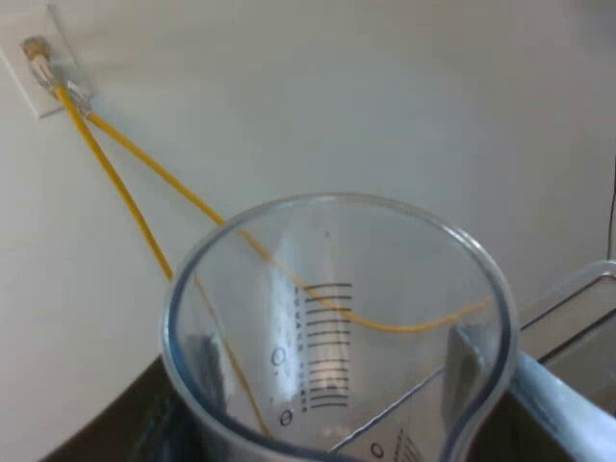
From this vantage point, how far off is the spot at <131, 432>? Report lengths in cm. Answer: Approx. 8.1cm
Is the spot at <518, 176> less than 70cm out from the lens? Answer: No
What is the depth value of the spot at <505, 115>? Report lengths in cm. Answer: Approx. 106.4cm
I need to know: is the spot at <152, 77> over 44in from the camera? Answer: No
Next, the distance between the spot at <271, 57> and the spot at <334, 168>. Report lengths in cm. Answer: Approx. 21.0cm
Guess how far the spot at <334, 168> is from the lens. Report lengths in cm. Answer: Approx. 95.5cm
